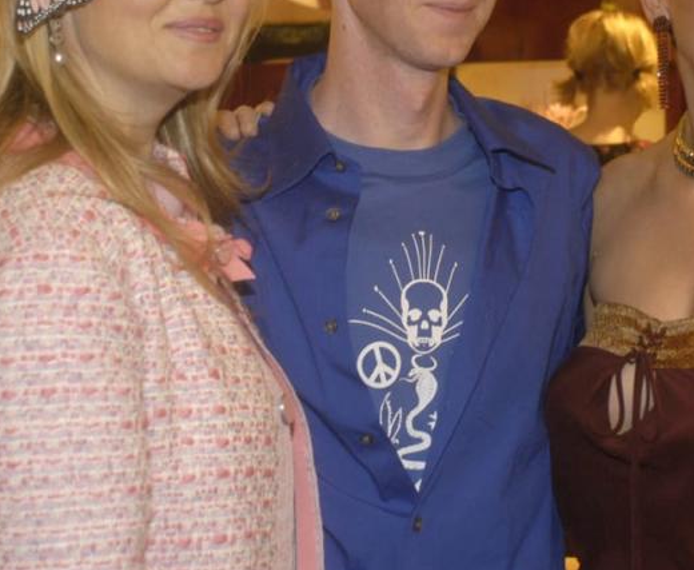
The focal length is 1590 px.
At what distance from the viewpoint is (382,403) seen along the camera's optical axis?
211 cm

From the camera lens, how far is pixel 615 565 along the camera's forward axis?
2.14 metres

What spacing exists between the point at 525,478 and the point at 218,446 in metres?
0.71

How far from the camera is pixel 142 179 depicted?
1682 millimetres

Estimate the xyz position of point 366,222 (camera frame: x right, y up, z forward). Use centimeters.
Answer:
(3, 9, 220)

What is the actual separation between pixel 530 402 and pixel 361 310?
273mm

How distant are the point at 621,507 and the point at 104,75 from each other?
90 centimetres

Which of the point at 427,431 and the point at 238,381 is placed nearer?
the point at 238,381

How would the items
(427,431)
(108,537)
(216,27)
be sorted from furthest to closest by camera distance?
1. (427,431)
2. (216,27)
3. (108,537)

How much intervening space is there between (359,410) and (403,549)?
0.19 metres

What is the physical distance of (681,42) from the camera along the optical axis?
7.28 ft

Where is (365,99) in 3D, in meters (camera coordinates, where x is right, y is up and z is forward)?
(0.03, 0.27, 2.29)

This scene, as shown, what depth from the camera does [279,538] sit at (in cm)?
173

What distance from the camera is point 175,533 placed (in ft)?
5.21

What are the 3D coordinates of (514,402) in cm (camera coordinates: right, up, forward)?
(23, -16, 217)

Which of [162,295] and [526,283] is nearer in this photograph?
[162,295]

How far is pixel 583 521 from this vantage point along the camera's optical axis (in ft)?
7.17

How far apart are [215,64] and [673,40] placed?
84cm

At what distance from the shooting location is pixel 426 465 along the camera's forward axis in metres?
2.11

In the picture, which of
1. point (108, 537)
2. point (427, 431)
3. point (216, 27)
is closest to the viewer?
point (108, 537)

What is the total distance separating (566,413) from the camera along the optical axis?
7.12ft

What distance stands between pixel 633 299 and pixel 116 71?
0.86 metres
